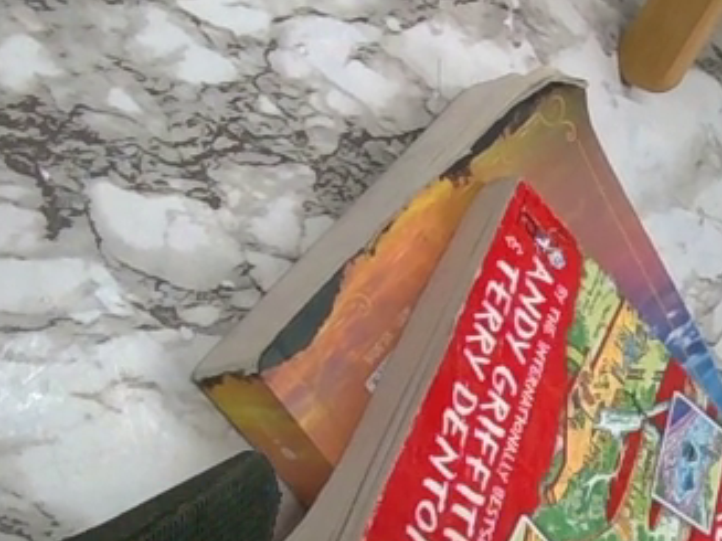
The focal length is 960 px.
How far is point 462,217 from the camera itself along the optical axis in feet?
0.89

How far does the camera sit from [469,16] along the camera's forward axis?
338 millimetres

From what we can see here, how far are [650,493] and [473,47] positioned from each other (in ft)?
0.54

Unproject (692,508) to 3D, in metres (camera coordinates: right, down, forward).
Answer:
(0.111, 0.080, 0.304)

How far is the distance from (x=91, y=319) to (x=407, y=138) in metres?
0.12

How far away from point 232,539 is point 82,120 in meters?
0.14

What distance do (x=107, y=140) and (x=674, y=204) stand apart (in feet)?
0.84

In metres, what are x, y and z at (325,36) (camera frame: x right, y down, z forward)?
(-0.008, -0.068, 0.293)

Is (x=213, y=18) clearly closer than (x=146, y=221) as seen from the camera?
No

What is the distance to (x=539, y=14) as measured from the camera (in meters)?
0.36

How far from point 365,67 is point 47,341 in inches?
5.04

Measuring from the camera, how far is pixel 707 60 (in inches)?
17.80

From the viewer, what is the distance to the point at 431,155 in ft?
0.92

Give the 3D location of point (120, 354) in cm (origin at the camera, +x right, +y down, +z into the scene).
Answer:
(-5.4, 2.0, 23.6)

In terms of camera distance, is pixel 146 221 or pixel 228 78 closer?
pixel 146 221

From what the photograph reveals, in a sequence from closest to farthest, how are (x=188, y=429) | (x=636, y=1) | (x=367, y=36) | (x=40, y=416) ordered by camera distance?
(x=40, y=416) < (x=188, y=429) < (x=367, y=36) < (x=636, y=1)

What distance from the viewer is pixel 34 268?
22.8 centimetres

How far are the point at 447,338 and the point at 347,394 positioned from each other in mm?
28

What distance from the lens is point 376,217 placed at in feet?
0.87

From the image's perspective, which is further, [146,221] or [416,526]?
[146,221]

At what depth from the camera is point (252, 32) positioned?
277 mm

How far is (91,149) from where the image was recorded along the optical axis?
241 mm

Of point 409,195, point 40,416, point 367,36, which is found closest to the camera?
point 40,416
